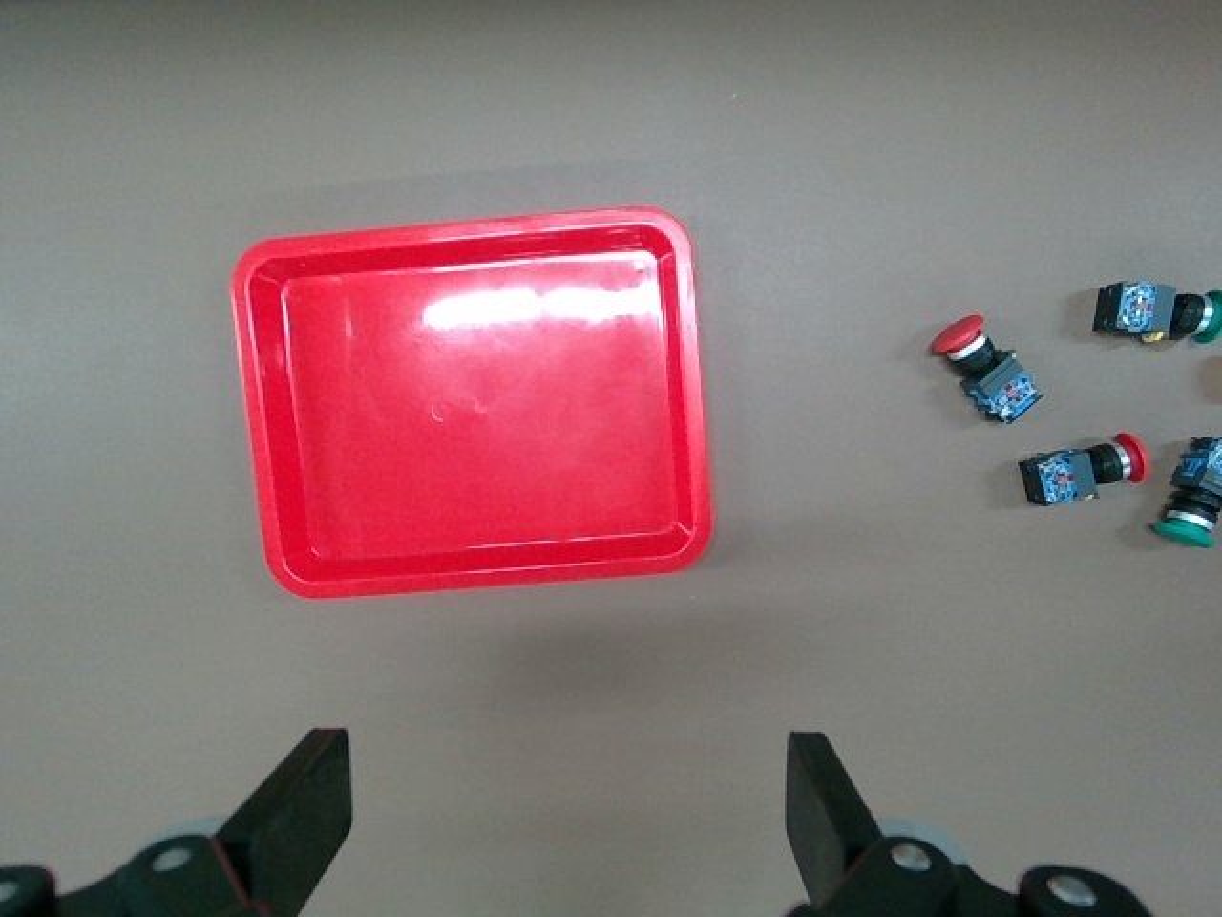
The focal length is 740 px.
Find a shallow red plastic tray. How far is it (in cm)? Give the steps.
Location: (478, 409)
Endpoints: (249, 423), (700, 385)
Size in pixels = sqrt((700 - 249)^2 + (423 - 385)^2) = 453 px
True size ≈ 32.9 cm
Distance = focal length * true size / size in pixels = 740 * 32.9 / 453 = 53.7 cm
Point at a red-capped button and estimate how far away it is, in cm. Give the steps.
Location: (965, 329)
Endpoints: (936, 352), (981, 318)
Size in pixels = sqrt((981 - 936)^2 + (352 - 318)^2) = 56 px
True size ≈ 3.9 cm
Distance = focal length * true size / size in pixels = 740 * 3.9 / 56 = 51.5 cm
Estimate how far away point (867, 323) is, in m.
0.553
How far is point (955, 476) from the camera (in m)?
0.565
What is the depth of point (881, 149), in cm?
53.9
